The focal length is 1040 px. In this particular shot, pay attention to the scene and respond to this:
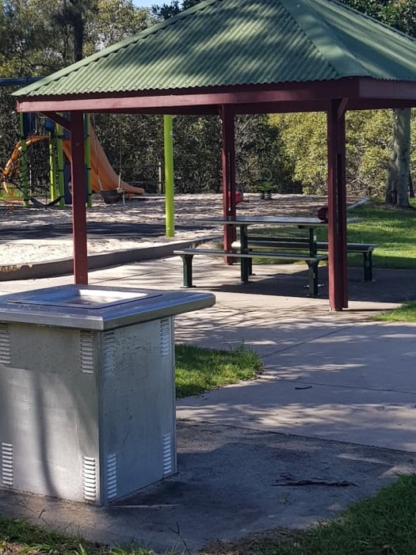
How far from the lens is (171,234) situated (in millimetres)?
17631

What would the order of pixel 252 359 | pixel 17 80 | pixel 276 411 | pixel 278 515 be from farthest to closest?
pixel 17 80 → pixel 252 359 → pixel 276 411 → pixel 278 515

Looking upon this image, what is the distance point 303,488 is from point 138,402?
89 centimetres

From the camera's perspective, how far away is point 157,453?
17.3ft

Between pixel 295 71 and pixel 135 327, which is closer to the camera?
pixel 135 327

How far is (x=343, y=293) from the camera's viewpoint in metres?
10.7

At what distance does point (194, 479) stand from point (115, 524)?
72cm

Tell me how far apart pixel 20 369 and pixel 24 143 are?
20601 mm

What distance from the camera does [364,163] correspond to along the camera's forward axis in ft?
97.8

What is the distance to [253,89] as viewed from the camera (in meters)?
10.1

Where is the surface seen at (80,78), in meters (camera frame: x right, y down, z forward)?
(-1.44, -2.24, 11.66)

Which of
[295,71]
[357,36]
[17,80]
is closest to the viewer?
[295,71]

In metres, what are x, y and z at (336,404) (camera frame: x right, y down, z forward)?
(0.82, 0.82, 6.79)

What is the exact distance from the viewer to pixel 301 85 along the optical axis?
32.5 feet

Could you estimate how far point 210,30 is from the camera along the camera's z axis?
464 inches

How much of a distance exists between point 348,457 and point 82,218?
6.61 m

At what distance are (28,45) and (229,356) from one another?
2638cm

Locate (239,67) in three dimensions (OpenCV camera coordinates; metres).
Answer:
(0.32, -2.12, 10.47)

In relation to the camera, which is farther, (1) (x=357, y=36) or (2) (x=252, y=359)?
(1) (x=357, y=36)

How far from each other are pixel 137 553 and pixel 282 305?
7.01m

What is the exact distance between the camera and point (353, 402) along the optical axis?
6.86 m

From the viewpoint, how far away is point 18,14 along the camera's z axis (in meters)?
31.8

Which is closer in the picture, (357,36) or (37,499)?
(37,499)
